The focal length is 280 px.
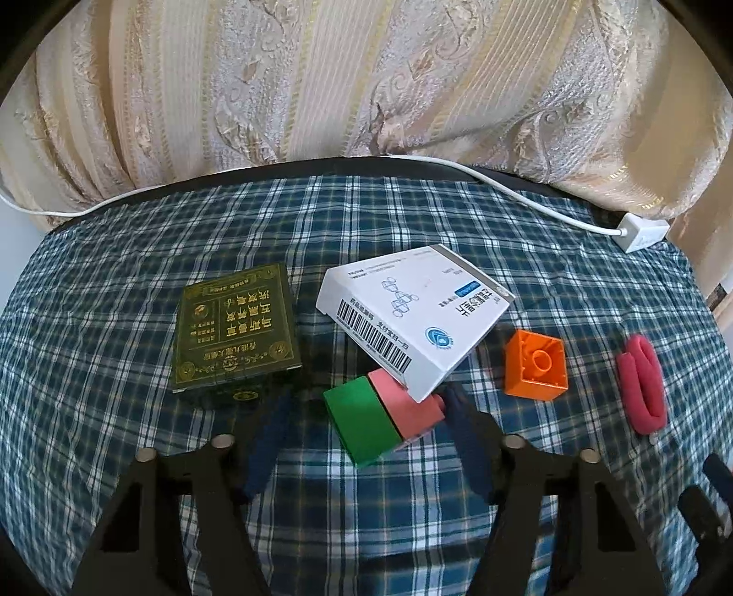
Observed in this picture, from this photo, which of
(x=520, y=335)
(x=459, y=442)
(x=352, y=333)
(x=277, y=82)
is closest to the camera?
(x=459, y=442)

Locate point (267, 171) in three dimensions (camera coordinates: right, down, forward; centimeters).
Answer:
(-11.3, -15.7, 27.7)

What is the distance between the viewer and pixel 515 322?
167 millimetres

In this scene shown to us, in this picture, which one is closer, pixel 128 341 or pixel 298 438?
pixel 298 438

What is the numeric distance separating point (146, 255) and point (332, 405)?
229 millimetres

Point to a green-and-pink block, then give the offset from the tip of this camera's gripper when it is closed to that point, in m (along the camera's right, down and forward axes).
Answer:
(382, 419), offset (0.006, 0.006, -0.029)

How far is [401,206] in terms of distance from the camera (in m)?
0.24

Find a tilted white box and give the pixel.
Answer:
(412,316)

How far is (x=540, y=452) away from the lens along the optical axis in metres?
0.07

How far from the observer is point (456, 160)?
0.940ft

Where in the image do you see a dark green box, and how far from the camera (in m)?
(233,332), 0.121 m

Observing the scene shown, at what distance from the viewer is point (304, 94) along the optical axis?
21.8 centimetres

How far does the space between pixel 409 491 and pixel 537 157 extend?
32.2cm

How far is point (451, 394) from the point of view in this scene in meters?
0.10

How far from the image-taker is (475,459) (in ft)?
0.25

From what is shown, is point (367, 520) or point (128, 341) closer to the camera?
point (367, 520)

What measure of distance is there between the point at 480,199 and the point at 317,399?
243mm

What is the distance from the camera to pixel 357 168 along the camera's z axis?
0.907ft

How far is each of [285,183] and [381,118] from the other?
0.397ft

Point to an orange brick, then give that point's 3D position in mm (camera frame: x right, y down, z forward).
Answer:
(536, 364), at (94, 30, 135)

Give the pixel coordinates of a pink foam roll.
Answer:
(642, 389)

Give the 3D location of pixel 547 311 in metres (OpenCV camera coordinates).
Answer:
(0.129, 0.000, 0.174)
